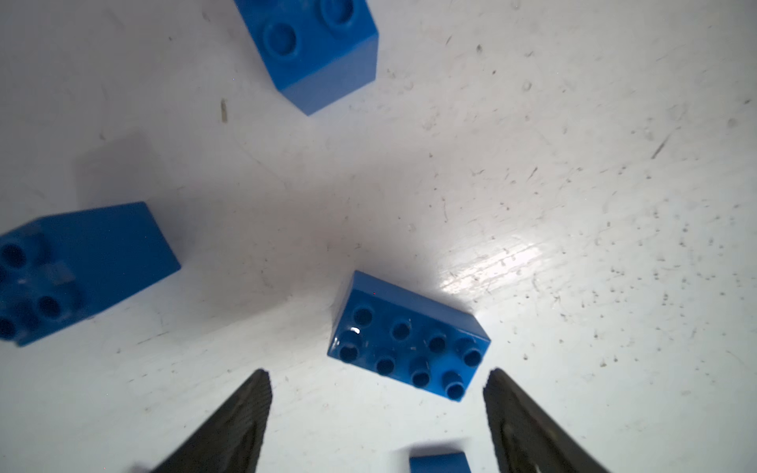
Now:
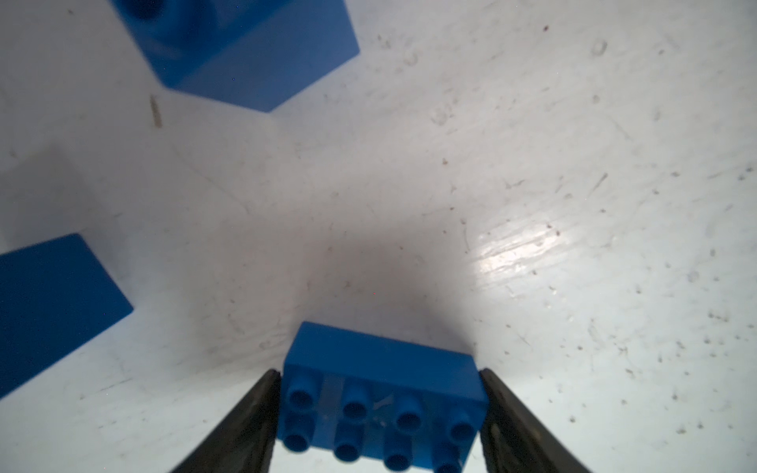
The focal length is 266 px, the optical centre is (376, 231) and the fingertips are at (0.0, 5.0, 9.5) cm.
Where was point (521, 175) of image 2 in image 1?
[481, 166]
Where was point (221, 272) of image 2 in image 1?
[259, 235]
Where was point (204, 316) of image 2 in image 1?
[241, 273]
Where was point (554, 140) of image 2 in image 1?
[502, 143]
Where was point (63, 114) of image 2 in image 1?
[149, 110]
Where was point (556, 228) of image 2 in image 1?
[507, 205]
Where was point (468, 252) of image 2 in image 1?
[447, 221]
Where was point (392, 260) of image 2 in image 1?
[392, 227]
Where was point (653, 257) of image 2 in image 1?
[571, 227]
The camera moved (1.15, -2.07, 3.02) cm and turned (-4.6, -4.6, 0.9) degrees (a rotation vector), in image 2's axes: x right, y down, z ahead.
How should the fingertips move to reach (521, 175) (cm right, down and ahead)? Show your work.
Same point in image 1: (481, 166)
Lens distortion: small
With the camera's turn undone = (481, 166) rotated by (4.6, 4.6, -0.9) degrees = (508, 138)
Parallax in y = 138 - 175 = -37 px
Pixels from centre = 138 - 231 = -93 px
Depth = (focal length * move down - pixels from centre * move ahead) / parallax = (266 * (-2.07) - (-93) * 3.02) / (-37) = (-550.62 - (-280.86)) / (-37) = -269.76 / (-37) = 7.3 cm
Right of the camera = (x - centre x) * depth / focal length = (521 - 376) * 7.3 / 266 = 4.0 cm
Down from the camera = (y - centre y) * depth / focal length = (175 - 231) * 7.3 / 266 = -1.5 cm
From the fingertips = (right, down, depth) - fingertips = (4.0, -1.5, 7.3) - (0.0, 5.0, 9.5) = (4.0, -6.5, -2.2) cm
Between the fingers? no
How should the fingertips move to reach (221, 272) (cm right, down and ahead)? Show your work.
Same point in image 1: (259, 235)
Lens distortion: small
With the camera's turn undone = (259, 235) rotated by (4.6, 4.6, -0.9) degrees = (283, 215)
Parallax in x = 283 - 221 = 62 px
Pixels from centre = 283 - 376 = -93 px
Depth = (focal length * move right - pixels from centre * move ahead) / parallax = (266 * 1.15 - (-93) * 3.02) / 62 = (305.9 - (-280.86)) / 62 = 586.76 / 62 = 9.5 cm
Right of the camera = (x - centre x) * depth / focal length = (221 - 376) * 9.5 / 266 = -5.5 cm
Down from the camera = (y - centre y) * depth / focal length = (272 - 231) * 9.5 / 266 = 1.5 cm
From the fingertips = (right, down, depth) - fingertips = (-5.5, 1.5, 9.5) - (0.0, 5.0, 9.5) = (-5.5, -3.5, 0.0) cm
Between the fingers? no
